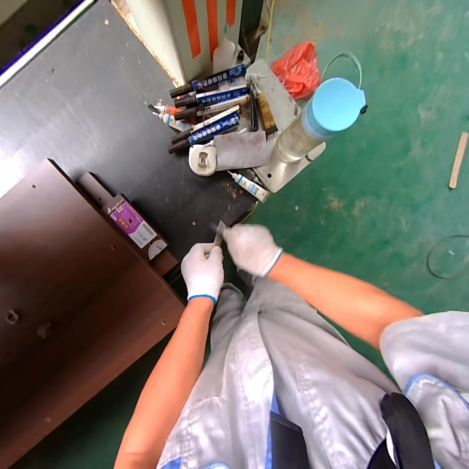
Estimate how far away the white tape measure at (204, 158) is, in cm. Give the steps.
Edges: (211, 140), (211, 175)
Physical size parallel to the image plane ≈ 8.0 cm
Size in pixels = 175 - 140 = 35 px
Focal length ≈ 210 px
Depth = focal length · physical size / size in pixels = 210 · 8.0 / 35 = 48.0 cm
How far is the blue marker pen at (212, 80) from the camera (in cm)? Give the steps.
Edges: (169, 94), (246, 68)
Physical size parallel to the image plane ≈ 17.1 cm
Size in pixels = √((246 - 169)² + (94 - 68)²) = 81 px
Depth = focal length · physical size / size in pixels = 210 · 17.1 / 81 = 44.3 cm
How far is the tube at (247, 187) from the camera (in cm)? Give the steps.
Edges: (227, 170), (266, 198)
Physical size parallel to the image plane ≈ 11.2 cm
Size in pixels = √((266 - 227)² + (198 - 170)²) = 48 px
Depth = focal length · physical size / size in pixels = 210 · 11.2 / 48 = 49.0 cm
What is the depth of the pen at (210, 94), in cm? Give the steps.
Edges: (174, 104), (247, 89)
Physical size parallel to the image plane ≈ 16.1 cm
Size in pixels = √((247 - 174)² + (104 - 89)²) = 75 px
Depth = focal length · physical size / size in pixels = 210 · 16.1 / 75 = 45.1 cm
